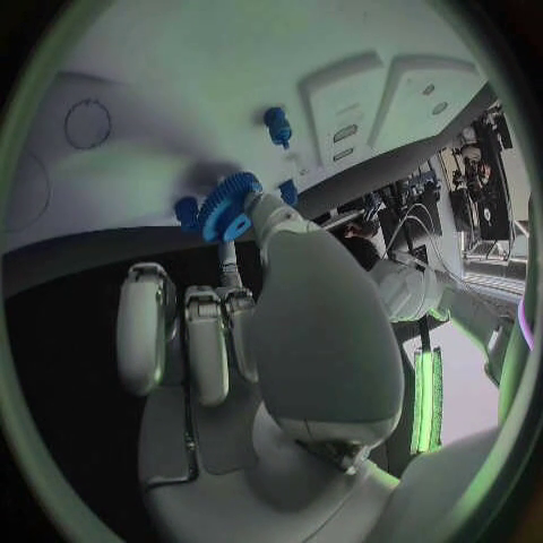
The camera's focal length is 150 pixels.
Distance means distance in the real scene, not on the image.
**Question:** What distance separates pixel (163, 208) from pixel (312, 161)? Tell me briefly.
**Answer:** Roughly 161 mm in a straight line.

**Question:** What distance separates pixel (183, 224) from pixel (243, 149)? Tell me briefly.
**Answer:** Roughly 72 mm in a straight line.

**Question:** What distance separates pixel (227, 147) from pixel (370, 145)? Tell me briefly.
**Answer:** Roughly 169 mm in a straight line.

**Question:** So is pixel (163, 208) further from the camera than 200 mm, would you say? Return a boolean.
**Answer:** False

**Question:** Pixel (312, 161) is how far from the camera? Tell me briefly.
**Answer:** 154 mm.

